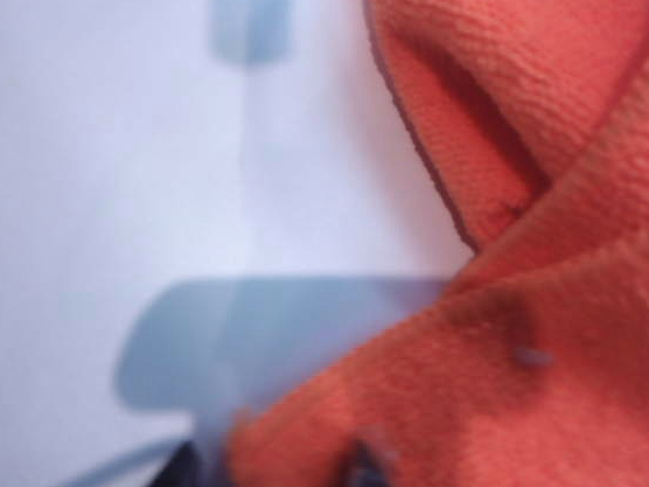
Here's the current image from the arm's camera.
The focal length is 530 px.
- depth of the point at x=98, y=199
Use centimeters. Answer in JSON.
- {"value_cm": 12.1}
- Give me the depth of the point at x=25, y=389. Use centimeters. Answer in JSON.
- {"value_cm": 11.2}
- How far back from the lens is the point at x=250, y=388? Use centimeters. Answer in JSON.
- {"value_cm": 11.3}
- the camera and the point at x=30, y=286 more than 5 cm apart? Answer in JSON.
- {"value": true}
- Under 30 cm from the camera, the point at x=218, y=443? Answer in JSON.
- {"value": true}
